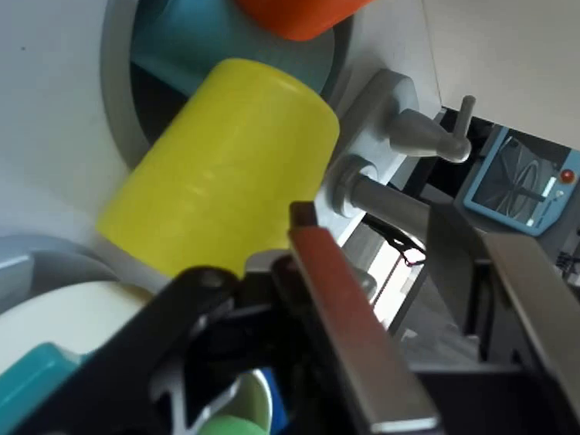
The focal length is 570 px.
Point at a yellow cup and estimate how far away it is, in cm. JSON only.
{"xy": [235, 163], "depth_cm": 18.6}
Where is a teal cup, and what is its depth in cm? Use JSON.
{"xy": [194, 28], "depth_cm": 23.5}
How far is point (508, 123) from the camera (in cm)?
41.4
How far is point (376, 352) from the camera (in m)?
0.09
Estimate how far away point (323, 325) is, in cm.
9.4
